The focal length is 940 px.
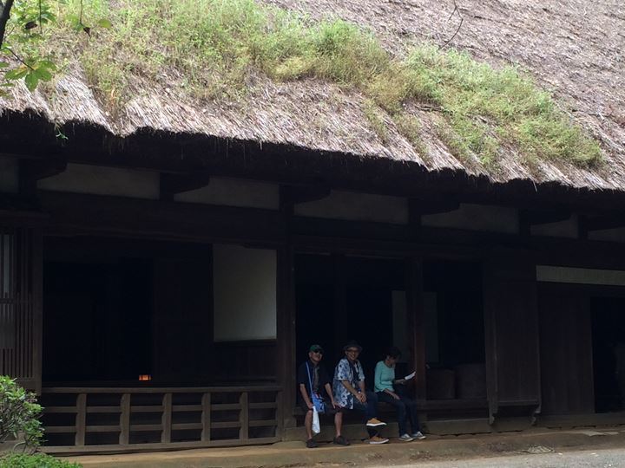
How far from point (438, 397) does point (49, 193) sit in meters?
5.90

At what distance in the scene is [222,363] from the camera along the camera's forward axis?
1112 cm

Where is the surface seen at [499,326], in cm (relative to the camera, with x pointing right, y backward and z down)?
(222, -1115, 110)

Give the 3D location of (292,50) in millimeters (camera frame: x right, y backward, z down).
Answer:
(-201, -9672, -1892)

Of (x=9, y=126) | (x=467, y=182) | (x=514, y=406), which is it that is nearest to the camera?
(x=9, y=126)

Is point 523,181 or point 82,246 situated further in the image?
point 82,246

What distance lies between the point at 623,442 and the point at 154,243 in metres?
6.22

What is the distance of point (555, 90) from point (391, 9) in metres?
2.49

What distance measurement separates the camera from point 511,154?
31.6 feet

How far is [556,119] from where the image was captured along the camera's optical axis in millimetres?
10664

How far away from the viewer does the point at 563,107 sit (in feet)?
36.9

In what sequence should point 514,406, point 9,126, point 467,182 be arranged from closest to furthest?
point 9,126, point 467,182, point 514,406

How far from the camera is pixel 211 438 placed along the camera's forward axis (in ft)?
32.8

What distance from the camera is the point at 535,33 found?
13.8 m

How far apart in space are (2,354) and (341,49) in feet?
15.1

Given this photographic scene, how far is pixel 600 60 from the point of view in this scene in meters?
13.5

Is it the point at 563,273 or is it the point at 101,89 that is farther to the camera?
the point at 563,273

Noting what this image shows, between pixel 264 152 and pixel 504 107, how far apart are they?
3.30 metres

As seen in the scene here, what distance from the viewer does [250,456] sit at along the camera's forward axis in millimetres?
8930

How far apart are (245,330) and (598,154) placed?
14.3 ft

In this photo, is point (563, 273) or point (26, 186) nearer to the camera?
point (26, 186)

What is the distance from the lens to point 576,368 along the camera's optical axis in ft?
40.6

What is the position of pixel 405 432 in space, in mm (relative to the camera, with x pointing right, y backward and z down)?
(1018, -10234, 2163)
